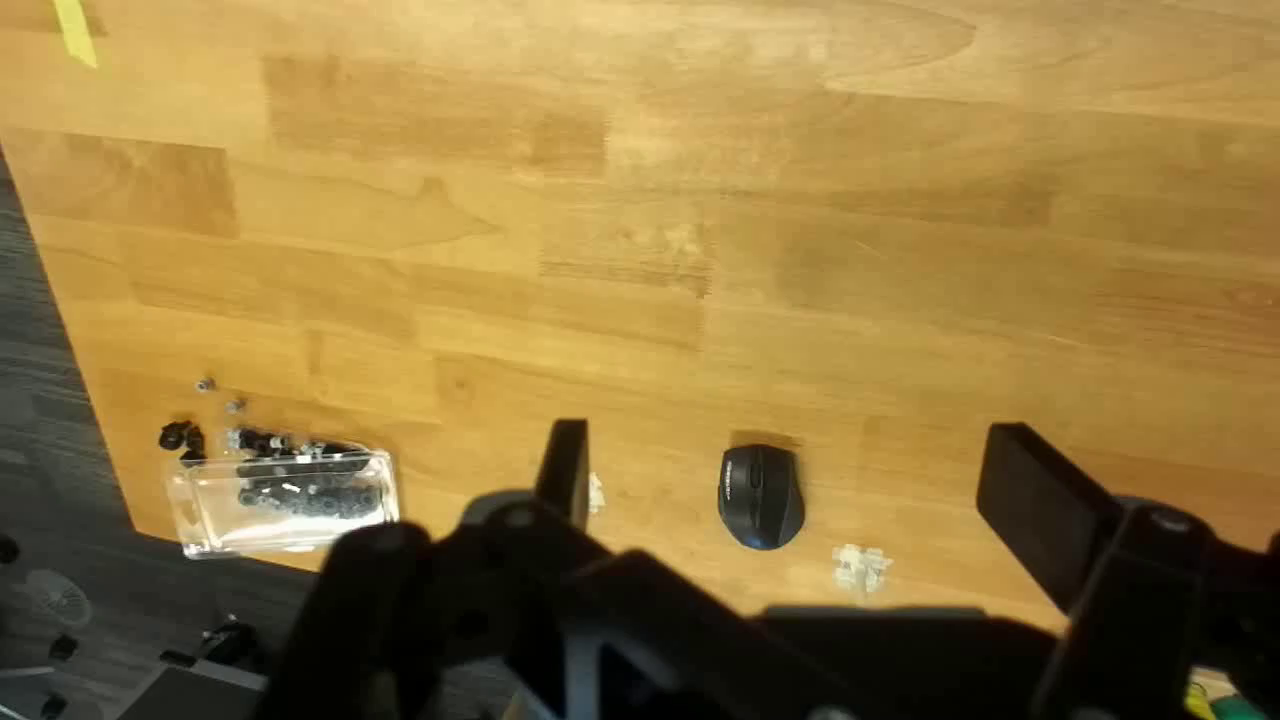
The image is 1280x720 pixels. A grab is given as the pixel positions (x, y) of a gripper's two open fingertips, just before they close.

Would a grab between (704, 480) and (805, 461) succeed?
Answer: Yes

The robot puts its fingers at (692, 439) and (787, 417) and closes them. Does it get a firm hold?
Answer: No

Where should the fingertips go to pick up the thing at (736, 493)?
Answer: [[709, 498], [811, 484]]

